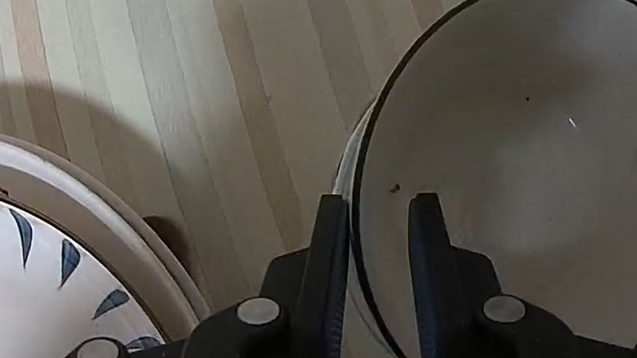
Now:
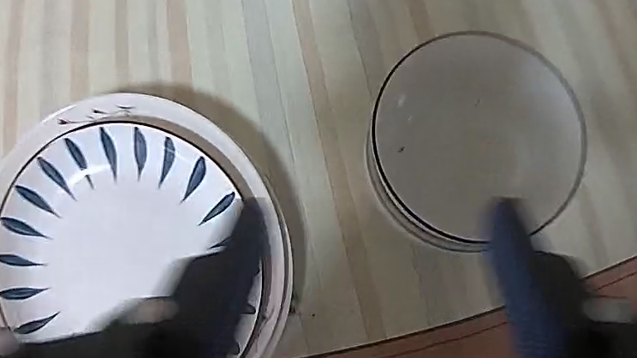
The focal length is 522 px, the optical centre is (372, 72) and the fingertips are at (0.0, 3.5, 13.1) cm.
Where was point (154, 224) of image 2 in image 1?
[36, 316]
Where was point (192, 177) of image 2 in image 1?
[63, 260]
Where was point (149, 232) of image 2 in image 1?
[33, 326]
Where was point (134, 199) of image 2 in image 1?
[1, 286]
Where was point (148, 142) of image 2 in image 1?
out of view
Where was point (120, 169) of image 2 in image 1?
out of view
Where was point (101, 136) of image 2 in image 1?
out of view
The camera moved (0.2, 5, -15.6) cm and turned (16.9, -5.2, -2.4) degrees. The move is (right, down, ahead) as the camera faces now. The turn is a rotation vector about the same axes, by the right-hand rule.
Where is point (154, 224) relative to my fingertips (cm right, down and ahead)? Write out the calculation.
Match in image 1: (36, 316)
Lens distortion: too large to triangulate
Depth by eye ≈ 30.8 cm
Right of the camera ≈ -14.1 cm
Down from the camera ≈ 9.9 cm
Offset = (right, down, depth) - fingertips = (-14.1, 9.9, 30.8) - (0.0, 3.5, 13.1) = (-14.1, 6.4, 17.7) cm
If I closed now, would that point be between the fingertips? no
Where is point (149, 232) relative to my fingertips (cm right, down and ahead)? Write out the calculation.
Match in image 1: (33, 326)
Lens distortion: too large to triangulate
Depth by eye ≈ 30.7 cm
Right of the camera ≈ -14.5 cm
Down from the camera ≈ 10.5 cm
Offset = (right, down, depth) - fingertips = (-14.5, 10.5, 30.7) - (0.0, 3.5, 13.1) = (-14.5, 7.0, 17.6) cm
If I closed now, would that point be between the fingertips? no
